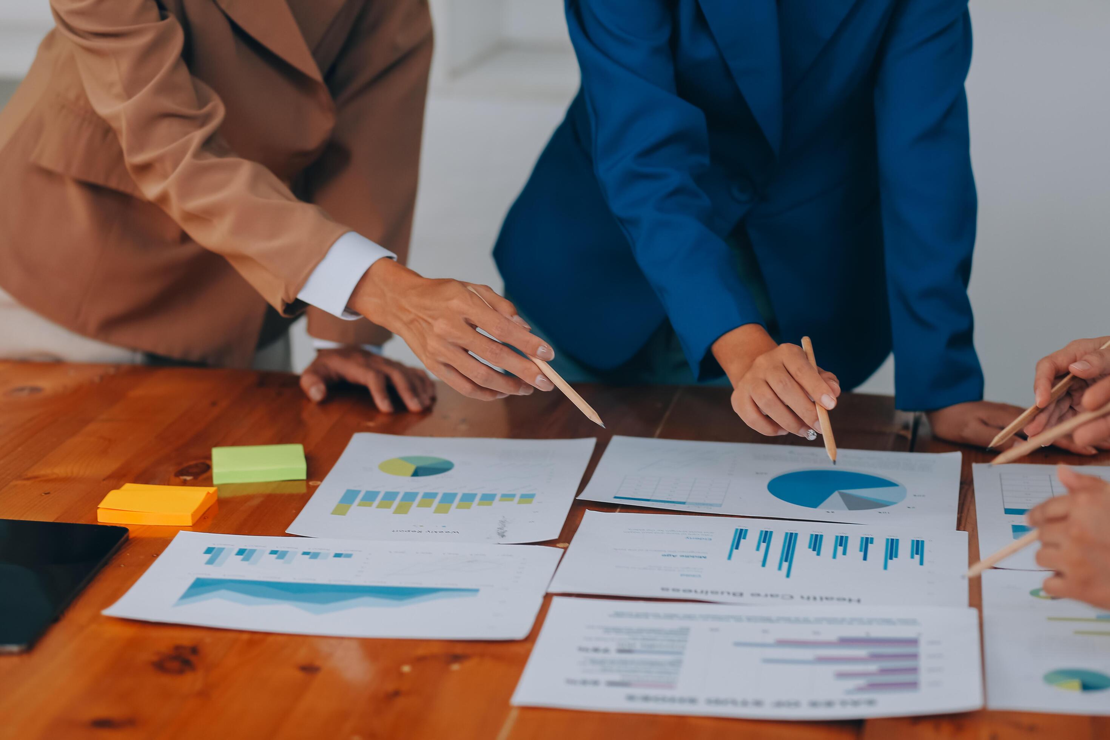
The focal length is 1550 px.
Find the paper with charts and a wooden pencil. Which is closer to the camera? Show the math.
Paper with charts: at (753, 660), depth ≈ 99.7 cm
Wooden pencil: at (560, 382), depth ≈ 122.2 cm
Compare the depths: 99.7 < 122.2
Answer: paper with charts
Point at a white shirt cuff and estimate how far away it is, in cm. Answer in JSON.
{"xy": [341, 274], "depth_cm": 131.8}
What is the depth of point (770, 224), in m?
1.429
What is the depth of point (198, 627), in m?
1.059
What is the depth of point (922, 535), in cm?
114.3
